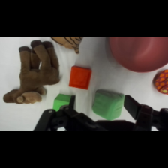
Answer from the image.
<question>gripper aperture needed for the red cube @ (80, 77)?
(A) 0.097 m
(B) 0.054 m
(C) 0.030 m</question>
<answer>B</answer>
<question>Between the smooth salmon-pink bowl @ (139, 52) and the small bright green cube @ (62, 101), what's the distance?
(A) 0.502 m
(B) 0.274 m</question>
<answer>B</answer>
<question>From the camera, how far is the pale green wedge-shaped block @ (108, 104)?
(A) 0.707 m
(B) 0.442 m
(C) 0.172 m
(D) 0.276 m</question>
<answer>D</answer>
